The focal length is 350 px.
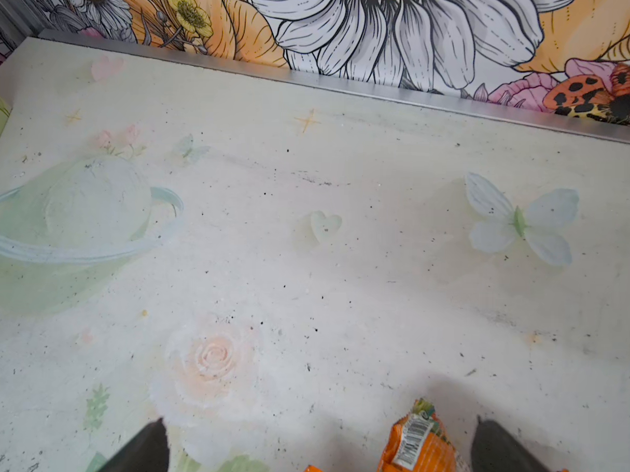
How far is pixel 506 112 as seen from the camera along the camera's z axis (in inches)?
15.97

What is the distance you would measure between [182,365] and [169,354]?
17 millimetres

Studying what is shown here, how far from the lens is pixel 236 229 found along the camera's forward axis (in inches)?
14.65

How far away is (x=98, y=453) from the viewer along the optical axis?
0.29 meters

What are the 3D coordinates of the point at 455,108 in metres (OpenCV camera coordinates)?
(0.168, -0.142, 0.416)

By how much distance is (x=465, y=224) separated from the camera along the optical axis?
1.111ft

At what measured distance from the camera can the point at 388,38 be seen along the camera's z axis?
40.0 cm

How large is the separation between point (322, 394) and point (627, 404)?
0.23 metres

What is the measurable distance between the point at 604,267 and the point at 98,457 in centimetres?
46.3

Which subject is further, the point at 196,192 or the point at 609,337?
the point at 196,192

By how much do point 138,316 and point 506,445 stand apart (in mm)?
345

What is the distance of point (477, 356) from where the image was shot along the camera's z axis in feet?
0.94

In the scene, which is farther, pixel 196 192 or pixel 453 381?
pixel 196 192

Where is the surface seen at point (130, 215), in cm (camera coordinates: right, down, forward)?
(-20.9, -2.1, 39.9)

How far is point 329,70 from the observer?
0.47 metres

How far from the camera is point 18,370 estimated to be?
337mm

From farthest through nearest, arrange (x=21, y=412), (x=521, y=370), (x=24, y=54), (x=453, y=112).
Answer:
(x=24, y=54), (x=453, y=112), (x=21, y=412), (x=521, y=370)

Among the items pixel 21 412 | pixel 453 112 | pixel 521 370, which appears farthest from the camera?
pixel 453 112

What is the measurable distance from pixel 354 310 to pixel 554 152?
0.26 meters

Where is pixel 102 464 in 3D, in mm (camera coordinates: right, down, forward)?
(-178, 179, 291)

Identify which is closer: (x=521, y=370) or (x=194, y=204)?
(x=521, y=370)

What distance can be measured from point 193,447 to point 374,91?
0.41 m

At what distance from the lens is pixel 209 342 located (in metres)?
0.32
